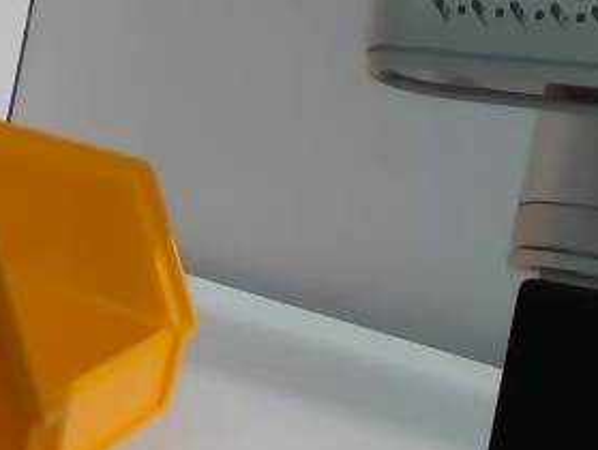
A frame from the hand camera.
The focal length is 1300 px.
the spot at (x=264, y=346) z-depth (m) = 0.749
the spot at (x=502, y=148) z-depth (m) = 0.855
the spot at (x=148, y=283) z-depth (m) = 0.536
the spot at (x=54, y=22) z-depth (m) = 0.893
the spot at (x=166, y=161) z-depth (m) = 0.895
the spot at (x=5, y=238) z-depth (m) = 0.550
